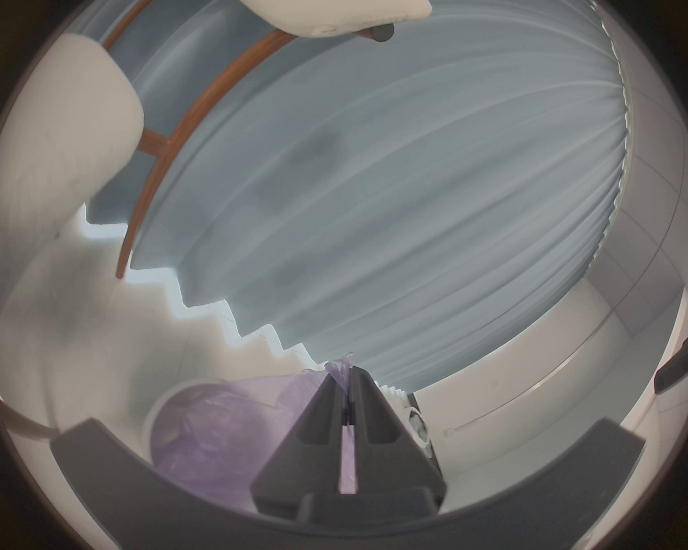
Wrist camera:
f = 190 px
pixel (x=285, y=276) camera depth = 552 mm
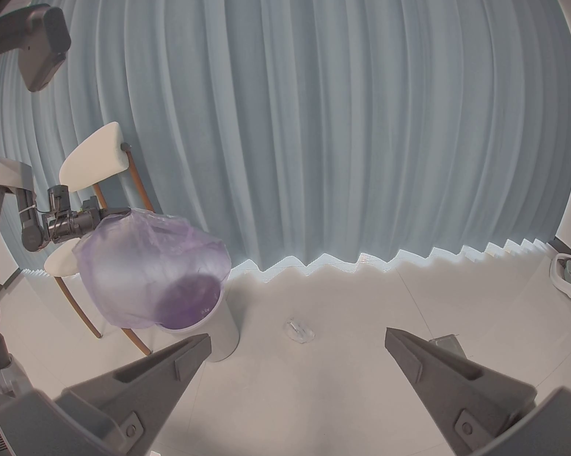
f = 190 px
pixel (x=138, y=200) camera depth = 759 mm
